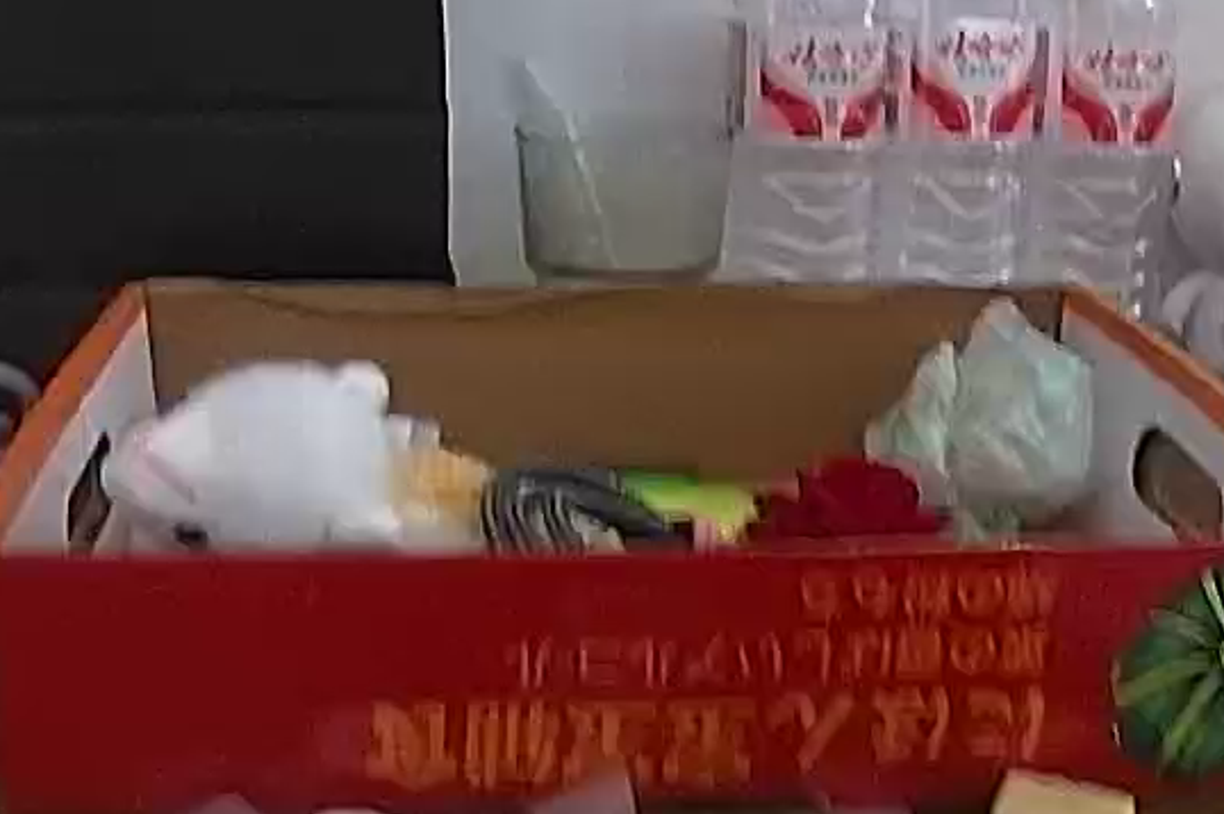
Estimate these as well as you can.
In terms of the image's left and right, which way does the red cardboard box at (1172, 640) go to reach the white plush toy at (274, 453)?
left
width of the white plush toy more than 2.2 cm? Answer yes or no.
yes
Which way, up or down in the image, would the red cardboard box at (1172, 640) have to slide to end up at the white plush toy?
up
